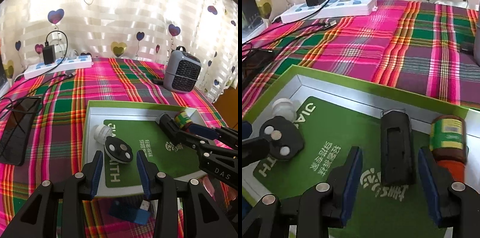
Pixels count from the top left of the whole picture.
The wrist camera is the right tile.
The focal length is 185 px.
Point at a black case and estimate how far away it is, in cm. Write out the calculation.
Pixel: (397, 148)
Opposite edges: (380, 148), (413, 147)
Apparent size = sqrt((413 - 380)^2 + (148 - 147)^2) = 33 px
Real size ≈ 2.6 cm
Distance from the camera = focal length * real size / apparent size = 185 * 2.6 / 33 = 14.6 cm
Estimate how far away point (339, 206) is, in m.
0.069
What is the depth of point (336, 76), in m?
0.182
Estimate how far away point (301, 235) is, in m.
0.048
